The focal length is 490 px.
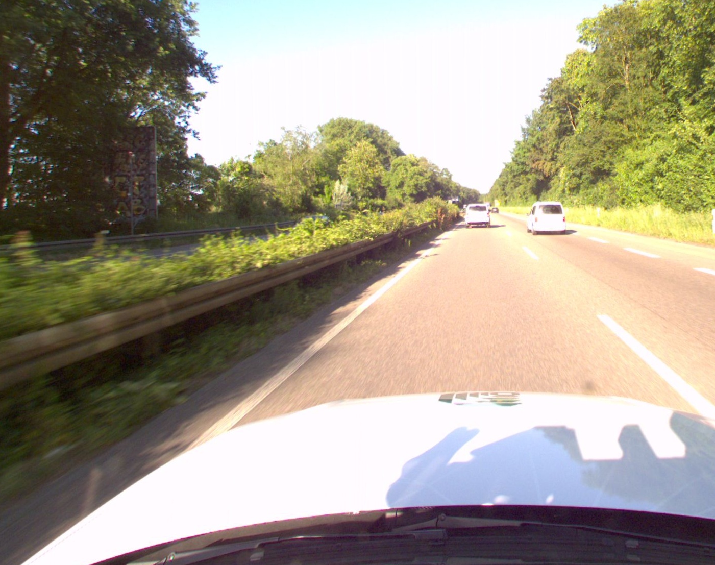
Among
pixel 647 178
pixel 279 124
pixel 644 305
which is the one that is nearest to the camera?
pixel 644 305

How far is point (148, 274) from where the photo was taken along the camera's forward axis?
5.26 meters

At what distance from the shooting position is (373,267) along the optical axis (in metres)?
12.2

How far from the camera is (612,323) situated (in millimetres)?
5935

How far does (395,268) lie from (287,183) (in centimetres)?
5283

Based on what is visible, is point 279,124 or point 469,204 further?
point 279,124

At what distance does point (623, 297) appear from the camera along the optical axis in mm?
7442

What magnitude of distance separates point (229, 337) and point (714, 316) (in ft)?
19.8

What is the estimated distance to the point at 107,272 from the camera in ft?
16.1

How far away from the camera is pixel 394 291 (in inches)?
368

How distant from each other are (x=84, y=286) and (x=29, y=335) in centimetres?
83

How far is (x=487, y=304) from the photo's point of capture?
298 inches

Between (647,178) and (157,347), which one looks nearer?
(157,347)

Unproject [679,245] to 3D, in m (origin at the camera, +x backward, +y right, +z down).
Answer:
(-16.21, 11.80, -1.17)

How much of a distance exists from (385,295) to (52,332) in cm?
556

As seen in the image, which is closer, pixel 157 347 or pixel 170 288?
pixel 170 288

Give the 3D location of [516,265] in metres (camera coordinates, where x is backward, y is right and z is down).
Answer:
(-12.43, 4.13, -0.39)

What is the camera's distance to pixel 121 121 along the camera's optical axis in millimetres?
26409

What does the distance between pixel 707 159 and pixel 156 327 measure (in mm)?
25514

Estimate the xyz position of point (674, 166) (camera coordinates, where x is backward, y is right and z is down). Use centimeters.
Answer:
(-2326, 1708, -593)

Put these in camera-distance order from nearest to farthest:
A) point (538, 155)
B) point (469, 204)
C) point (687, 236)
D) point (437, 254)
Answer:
point (437, 254) < point (687, 236) < point (469, 204) < point (538, 155)

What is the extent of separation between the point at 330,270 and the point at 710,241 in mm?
13979

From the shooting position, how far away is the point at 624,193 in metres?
31.9
